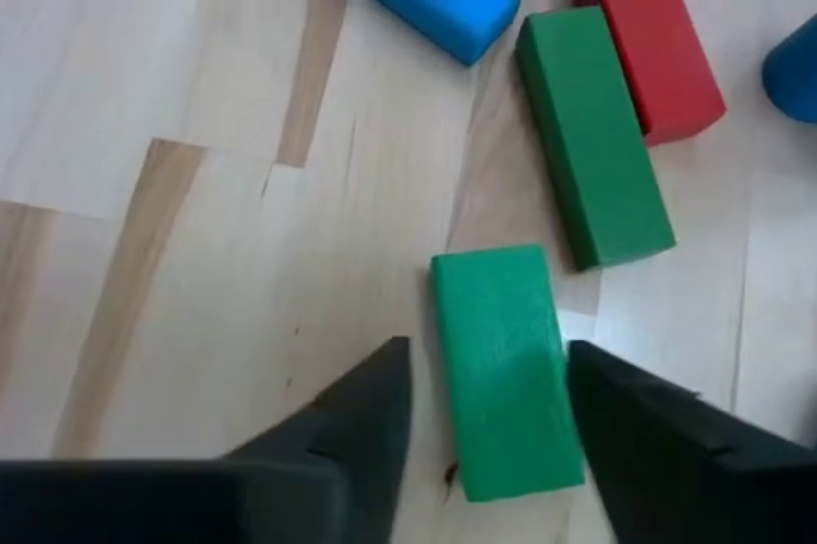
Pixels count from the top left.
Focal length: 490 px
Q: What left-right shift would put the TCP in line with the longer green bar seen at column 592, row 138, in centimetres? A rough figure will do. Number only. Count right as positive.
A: 3
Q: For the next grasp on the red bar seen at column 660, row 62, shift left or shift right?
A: right
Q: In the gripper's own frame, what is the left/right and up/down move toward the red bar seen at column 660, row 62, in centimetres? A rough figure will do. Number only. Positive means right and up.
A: (5, 6)
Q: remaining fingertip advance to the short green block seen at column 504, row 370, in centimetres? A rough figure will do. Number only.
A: 1
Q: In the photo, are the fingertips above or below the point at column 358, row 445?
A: above
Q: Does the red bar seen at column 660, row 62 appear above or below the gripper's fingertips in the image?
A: above
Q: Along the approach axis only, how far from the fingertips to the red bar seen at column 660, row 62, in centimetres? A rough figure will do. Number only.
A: 5
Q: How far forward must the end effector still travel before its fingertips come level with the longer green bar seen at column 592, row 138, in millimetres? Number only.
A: 42
